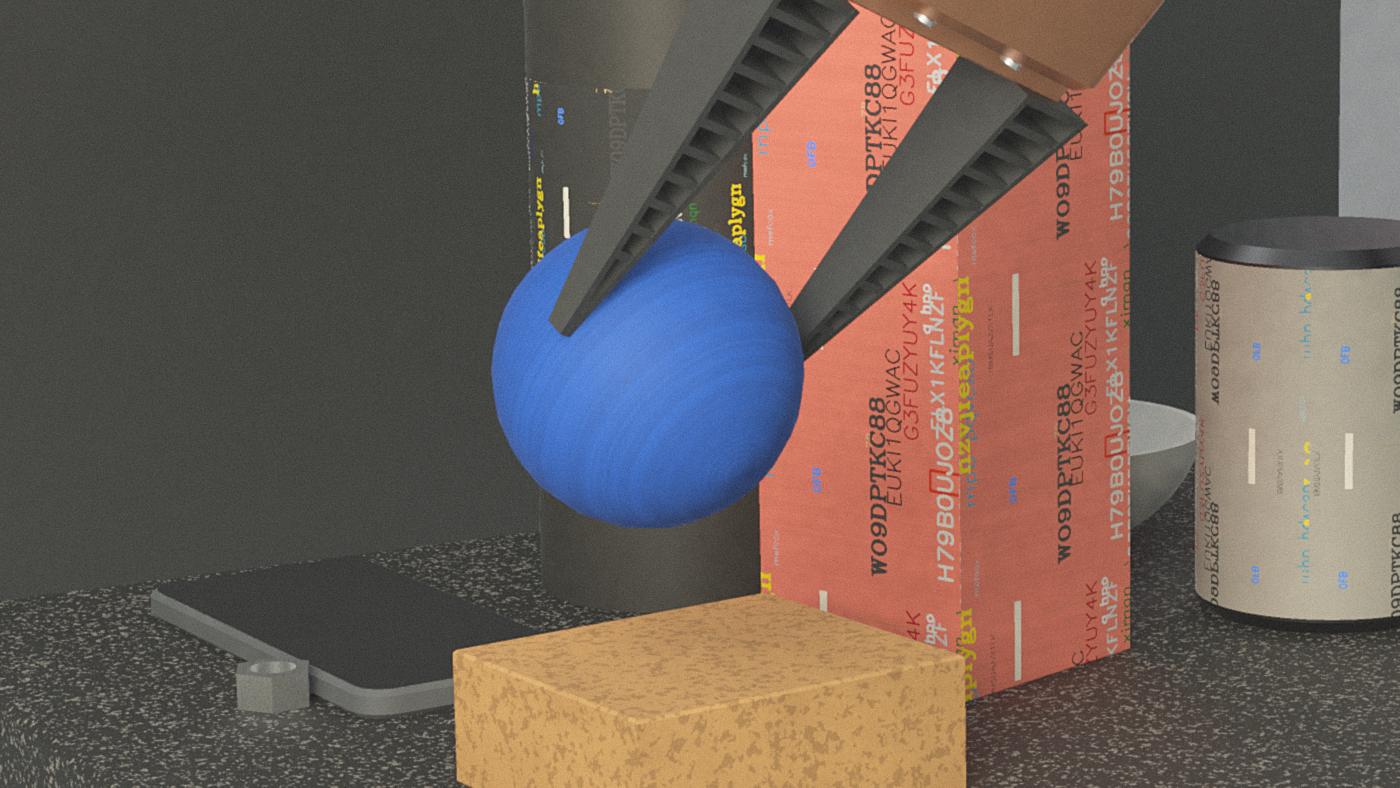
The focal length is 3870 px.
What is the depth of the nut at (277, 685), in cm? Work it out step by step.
Real size ~ 1.9 cm
Edges: (237, 685), (309, 685)
Size in the image = 309 - 237 = 72 px
Distance = focal length * real size / size in the image = 3870 * 1.9 / 72 = 102.1 cm
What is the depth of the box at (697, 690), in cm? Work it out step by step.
Real size ~ 12.7 cm
Edges: (454, 690), (964, 690)
Size in the image = 964 - 454 = 510 px
Distance = focal length * real size / size in the image = 3870 * 12.7 / 510 = 96.4 cm
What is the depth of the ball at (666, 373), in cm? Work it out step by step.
Real size ~ 6.5 cm
Edges: (494, 391), (803, 360)
Size in the image = sqrt((803 - 494)**2 + (391 - 360)**2) = 311 px
Distance = focal length * real size / size in the image = 3870 * 6.5 / 311 = 80.9 cm
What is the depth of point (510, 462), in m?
1.454
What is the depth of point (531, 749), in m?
0.939
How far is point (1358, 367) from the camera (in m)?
1.081
